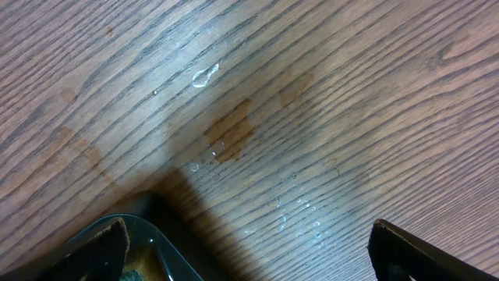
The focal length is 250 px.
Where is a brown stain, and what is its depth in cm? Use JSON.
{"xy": [231, 129], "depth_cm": 17.4}
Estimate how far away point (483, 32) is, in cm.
16.8
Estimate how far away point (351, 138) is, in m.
0.181
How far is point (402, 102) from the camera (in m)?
0.177
